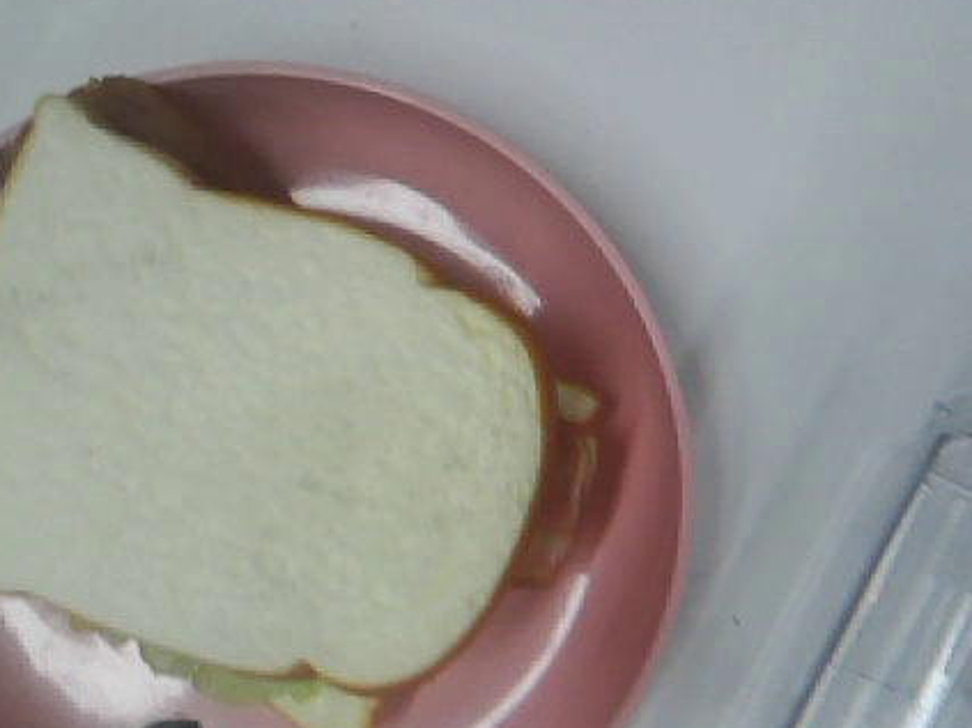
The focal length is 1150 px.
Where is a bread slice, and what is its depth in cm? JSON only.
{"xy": [214, 428], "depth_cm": 25.9}
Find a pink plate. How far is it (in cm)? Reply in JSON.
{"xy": [14, 696], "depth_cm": 28.4}
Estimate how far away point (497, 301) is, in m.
0.27
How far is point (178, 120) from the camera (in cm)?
26.1
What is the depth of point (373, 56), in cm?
29.4
